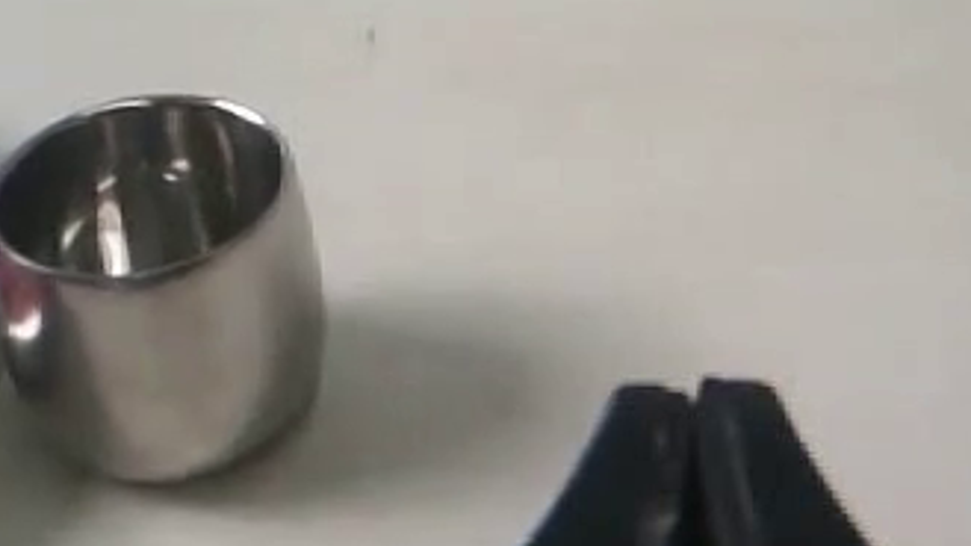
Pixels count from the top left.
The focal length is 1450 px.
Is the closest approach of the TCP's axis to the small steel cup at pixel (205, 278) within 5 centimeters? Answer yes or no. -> No.
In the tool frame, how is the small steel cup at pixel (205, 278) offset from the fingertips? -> Left 10.7 centimeters, down 7.9 centimeters, forward 18.8 centimeters.
